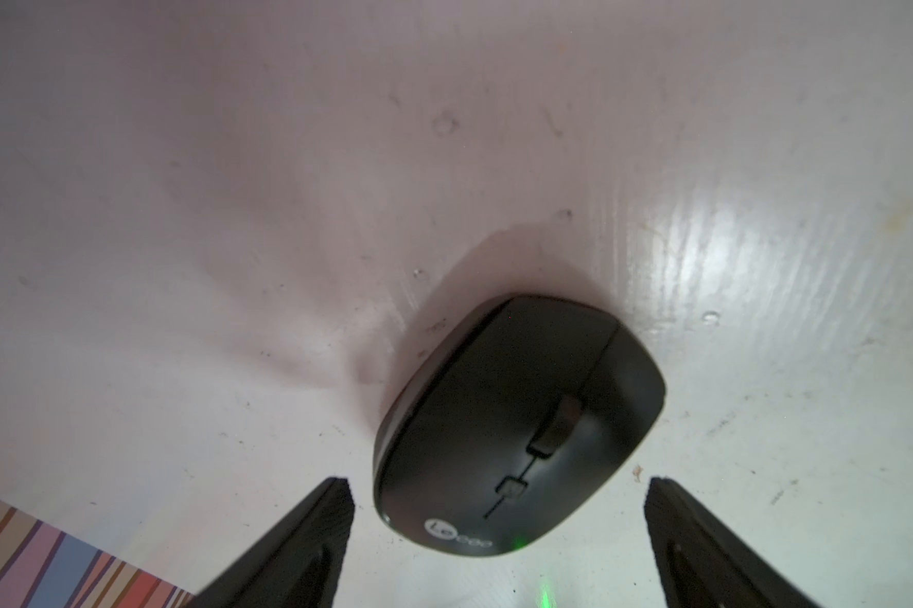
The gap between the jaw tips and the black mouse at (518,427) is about 3.0 cm.
